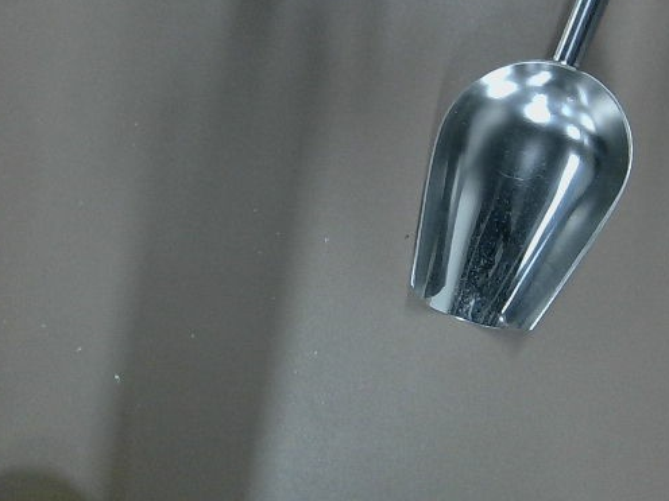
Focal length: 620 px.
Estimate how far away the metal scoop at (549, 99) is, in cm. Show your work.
Physical span ≈ 7.6 cm
Opposite edges: (500, 68), (630, 150)
Span in the image = √((630 − 500)² + (150 − 68)²) = 154 px
Distance = focal length × physical span ÷ span in the image = 620 × 7.6 ÷ 154 = 30.6 cm
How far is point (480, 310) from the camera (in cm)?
34.0
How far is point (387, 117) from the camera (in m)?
0.35
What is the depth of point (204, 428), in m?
0.35
